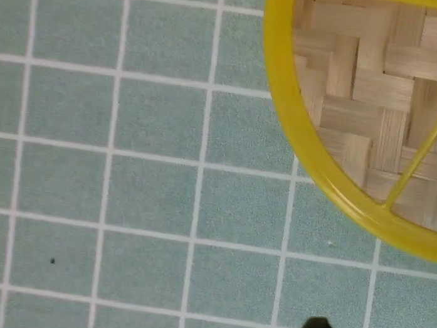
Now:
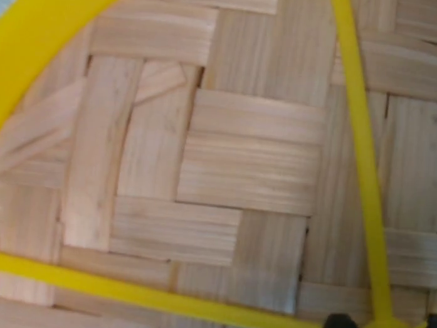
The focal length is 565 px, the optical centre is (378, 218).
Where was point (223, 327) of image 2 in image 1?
[425, 9]
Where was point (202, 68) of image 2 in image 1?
out of view
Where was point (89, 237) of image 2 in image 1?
out of view
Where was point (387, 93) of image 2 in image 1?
out of view
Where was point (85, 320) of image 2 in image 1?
[361, 6]
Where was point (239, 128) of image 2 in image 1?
out of view
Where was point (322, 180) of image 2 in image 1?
out of view
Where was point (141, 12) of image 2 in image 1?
out of view
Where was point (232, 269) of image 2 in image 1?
out of view
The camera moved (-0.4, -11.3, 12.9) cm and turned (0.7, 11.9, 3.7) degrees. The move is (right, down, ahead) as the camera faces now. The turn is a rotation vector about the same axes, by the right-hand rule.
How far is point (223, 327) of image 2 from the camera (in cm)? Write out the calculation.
In image 1: (425, 9)
Lens distortion: small
With the camera's turn undone = (425, 9) rotated by (-0.7, -11.9, -3.7) degrees = (294, 17)
Disparity in y = 17 - 327 = -310 px
Pixels from centre = 17 - 218 = -201 px
Depth = (focal length × move down - pixels from centre × move ahead) / disparity = (565 × (-11.3) - (-201) × 12.9) / (-310) = (-6384.5 - (-2592.9)) / (-310) = -3791.6 / (-310) = 12.2 cm
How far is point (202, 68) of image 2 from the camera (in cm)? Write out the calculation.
In image 1: out of view, so can't triangulate
Depth ≈ 12.7 cm
